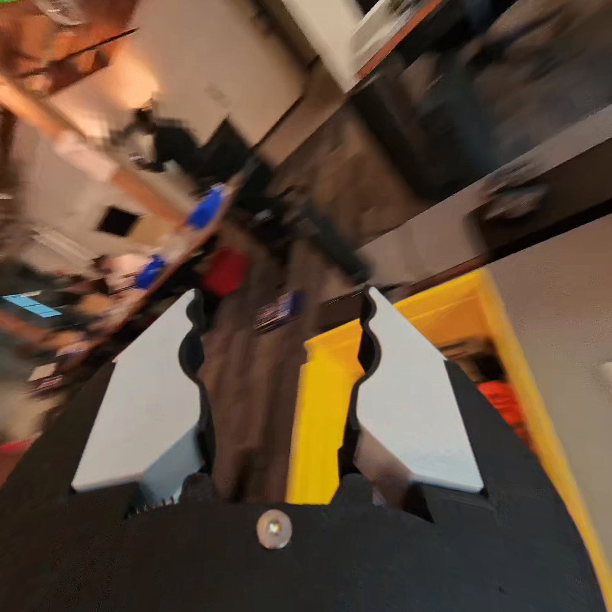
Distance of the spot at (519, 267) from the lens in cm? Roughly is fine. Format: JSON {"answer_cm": 38}
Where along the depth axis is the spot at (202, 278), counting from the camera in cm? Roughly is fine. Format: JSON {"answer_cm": 296}
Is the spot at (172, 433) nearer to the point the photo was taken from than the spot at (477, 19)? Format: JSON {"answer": true}
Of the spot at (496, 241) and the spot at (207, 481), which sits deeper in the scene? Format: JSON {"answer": "spot at (496, 241)"}
